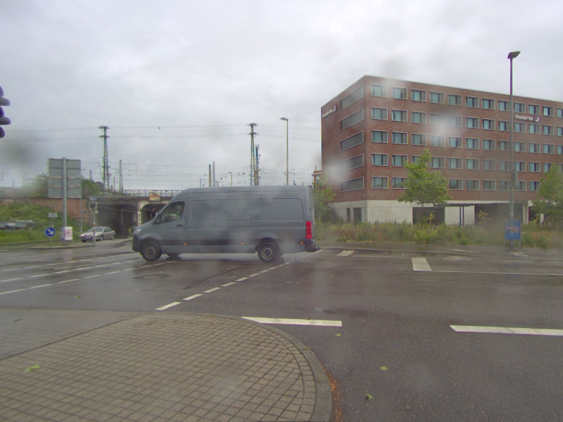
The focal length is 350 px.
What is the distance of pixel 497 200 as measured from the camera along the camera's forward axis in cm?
4358

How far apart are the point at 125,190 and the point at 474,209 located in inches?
1975

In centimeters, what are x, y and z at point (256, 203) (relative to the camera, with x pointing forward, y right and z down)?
(1210, -86, -24)

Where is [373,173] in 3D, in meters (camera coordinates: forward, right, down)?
(46.72, 12.48, -4.90)

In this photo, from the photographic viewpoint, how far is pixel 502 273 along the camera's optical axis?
15980mm

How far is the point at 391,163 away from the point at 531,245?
32824 mm

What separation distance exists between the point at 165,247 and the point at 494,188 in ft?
181

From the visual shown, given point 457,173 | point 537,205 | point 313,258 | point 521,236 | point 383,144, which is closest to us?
point 313,258

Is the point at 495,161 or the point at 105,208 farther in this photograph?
the point at 105,208

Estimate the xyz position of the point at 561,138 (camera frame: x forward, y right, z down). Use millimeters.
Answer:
(57629, 47691, -11821)

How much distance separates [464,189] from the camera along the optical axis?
5116 cm

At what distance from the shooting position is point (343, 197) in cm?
5206

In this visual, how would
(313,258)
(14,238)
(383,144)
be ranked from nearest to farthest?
1. (313,258)
2. (14,238)
3. (383,144)

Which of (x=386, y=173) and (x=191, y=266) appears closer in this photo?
(x=191, y=266)

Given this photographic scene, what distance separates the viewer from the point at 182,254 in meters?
12.6

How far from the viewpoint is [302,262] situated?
11331 millimetres

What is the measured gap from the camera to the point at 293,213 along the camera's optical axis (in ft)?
38.9

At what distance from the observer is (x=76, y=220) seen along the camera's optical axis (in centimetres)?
4892

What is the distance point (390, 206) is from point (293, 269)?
1512 inches

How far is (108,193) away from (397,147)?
137 ft

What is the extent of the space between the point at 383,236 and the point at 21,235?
34.9m

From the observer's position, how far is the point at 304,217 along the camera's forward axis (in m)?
11.8

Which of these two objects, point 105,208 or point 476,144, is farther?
point 105,208
